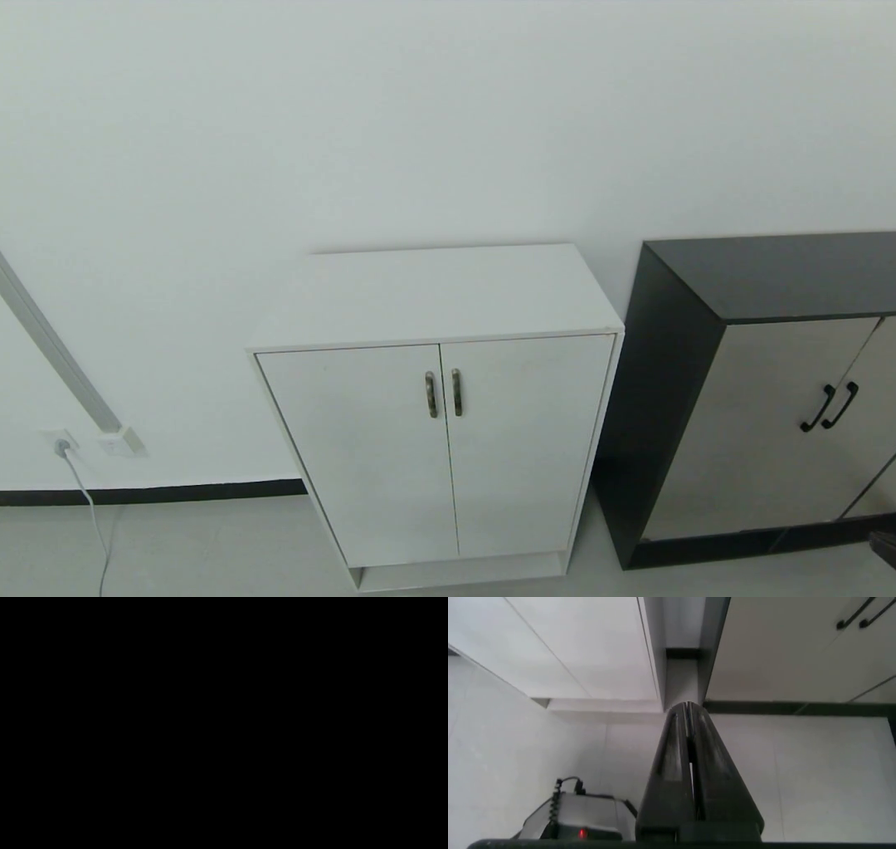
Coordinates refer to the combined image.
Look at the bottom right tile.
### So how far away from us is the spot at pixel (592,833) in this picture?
~95cm

